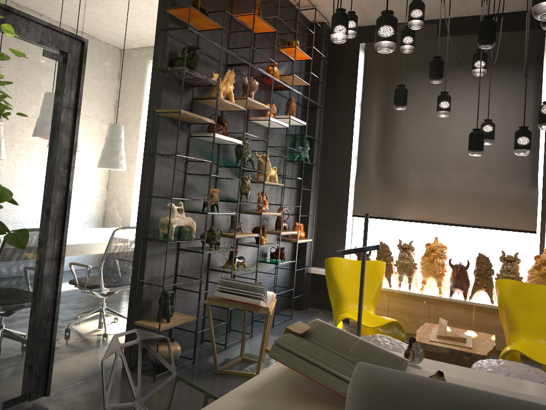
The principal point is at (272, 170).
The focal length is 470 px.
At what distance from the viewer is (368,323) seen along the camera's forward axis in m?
4.41

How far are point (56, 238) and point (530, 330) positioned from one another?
3.96 m

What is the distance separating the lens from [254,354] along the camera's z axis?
4.37m

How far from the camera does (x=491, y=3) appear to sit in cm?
553

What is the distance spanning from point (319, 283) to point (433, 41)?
3.55 m

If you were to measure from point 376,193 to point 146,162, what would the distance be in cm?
342

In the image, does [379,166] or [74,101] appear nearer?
[74,101]

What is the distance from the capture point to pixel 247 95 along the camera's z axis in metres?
4.58

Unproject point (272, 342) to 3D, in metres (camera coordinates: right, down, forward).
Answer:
(0.00, 1.74, 4.79)

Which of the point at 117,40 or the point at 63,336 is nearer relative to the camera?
the point at 63,336

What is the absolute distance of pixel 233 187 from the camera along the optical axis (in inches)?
194

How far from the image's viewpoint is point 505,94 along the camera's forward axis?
5.67 meters

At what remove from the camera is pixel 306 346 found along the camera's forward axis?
1558 millimetres

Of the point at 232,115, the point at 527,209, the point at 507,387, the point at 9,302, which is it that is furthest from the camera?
the point at 527,209

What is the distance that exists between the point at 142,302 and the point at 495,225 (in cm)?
413

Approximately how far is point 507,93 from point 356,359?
16.5 ft

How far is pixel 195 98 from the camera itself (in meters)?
4.25

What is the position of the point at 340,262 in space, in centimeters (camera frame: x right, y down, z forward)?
(71, 96, 496)

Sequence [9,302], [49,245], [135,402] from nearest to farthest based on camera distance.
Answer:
[135,402] < [9,302] < [49,245]

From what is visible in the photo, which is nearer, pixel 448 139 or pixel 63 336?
pixel 63 336

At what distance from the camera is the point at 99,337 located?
3489 millimetres

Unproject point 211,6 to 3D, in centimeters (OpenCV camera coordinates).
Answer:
(-58, -154, 444)

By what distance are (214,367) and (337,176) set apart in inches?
133
